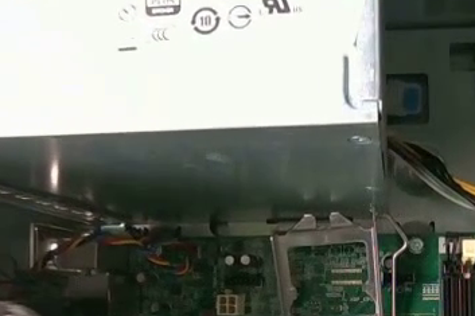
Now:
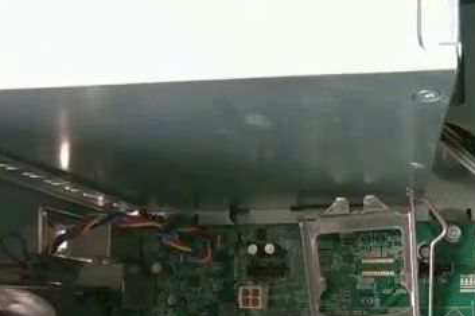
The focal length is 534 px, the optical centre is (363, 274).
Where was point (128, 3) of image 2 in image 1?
[100, 64]
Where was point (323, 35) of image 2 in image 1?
[266, 93]
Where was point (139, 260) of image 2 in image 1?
[125, 270]
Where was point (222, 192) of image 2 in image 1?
[202, 208]
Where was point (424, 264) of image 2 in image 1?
[388, 274]
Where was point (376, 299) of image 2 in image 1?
[344, 306]
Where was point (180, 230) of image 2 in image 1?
[162, 243]
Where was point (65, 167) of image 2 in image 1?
[54, 191]
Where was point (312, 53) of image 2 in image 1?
[256, 108]
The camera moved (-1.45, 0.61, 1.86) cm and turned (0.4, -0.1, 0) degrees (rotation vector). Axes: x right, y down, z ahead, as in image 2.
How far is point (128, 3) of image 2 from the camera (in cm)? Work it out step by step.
Match in image 1: (100, 64)
Lens distortion: small
Without the rotation = (100, 64) rotated by (-0.4, 0.1, 0) degrees = (102, 68)
Disparity in y = 68 - 3 = 65 px
Pixels from centre = 68 - 274 = -206 px
Depth = (focal length * move down - pixels from centre * move ahead) / disparity = (534 * 0.61 - (-206) * 1.86) / 65 = (325.74 - (-383.16)) / 65 = 708.9 / 65 = 10.9 cm
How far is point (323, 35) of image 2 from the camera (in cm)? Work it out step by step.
Match in image 1: (266, 93)
Lens distortion: small
Without the rotation = (266, 93) rotated by (-0.4, 0.1, 0) degrees = (267, 97)
Disparity in y = 97 - 35 = 62 px
Pixels from centre = 97 - 274 = -177 px
Depth = (focal length * move down - pixels from centre * move ahead) / disparity = (534 * 0.61 - (-177) * 1.86) / 62 = (325.74 - (-329.22)) / 62 = 654.96 / 62 = 10.6 cm
